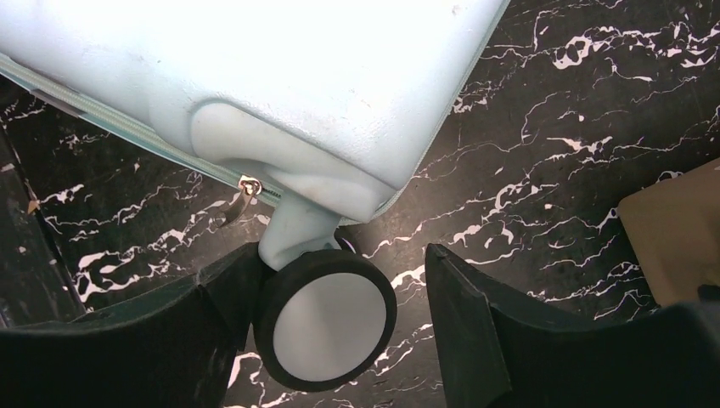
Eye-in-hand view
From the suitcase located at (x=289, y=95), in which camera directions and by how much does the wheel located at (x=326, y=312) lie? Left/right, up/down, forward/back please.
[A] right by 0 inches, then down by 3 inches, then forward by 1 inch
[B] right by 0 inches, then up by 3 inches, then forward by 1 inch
[A]
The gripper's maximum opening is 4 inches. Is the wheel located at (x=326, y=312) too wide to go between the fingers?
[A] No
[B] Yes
[A]
